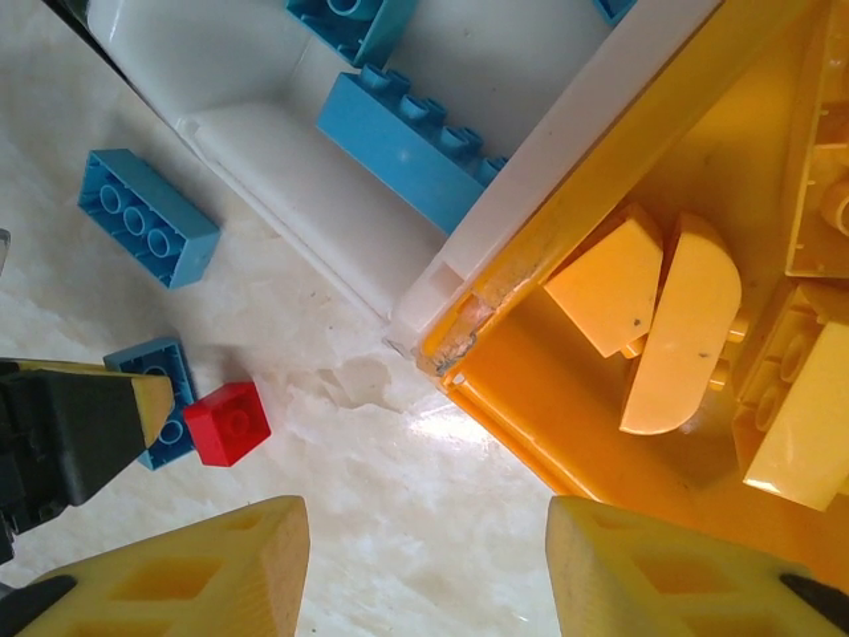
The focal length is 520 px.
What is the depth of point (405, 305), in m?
0.125
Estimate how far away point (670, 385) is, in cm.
15.0
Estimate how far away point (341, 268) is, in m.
0.171
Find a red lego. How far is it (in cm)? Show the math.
Position in the image: (228, 424)
Opposite edges: (192, 439), (262, 411)
Size in the image = sqrt((262 - 192)^2 + (439 - 411)^2) = 75 px
True size ≈ 3.6 cm
Distance from the camera = focal length * true size / size in the image = 520 * 3.6 / 75 = 25.0 cm
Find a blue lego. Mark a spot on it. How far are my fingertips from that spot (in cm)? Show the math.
Where the fingertips would meet: at (428, 521), depth ≈ 9.3 cm
Blue lego: at (128, 199), depth ≈ 23.4 cm
Ahead = object depth - fingertip depth = 23.4 - 9.3 = 14.1 cm
Right of the fingertips ≈ -13.5 cm
Down from the fingertips ≈ -9.2 cm
Distance = sqrt(ahead^2 + right^2 + down^2) = sqrt(14.1^2 + (-13.5)^2 + (-9.2)^2) = 21.6 cm
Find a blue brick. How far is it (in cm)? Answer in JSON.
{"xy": [161, 357], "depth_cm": 27.7}
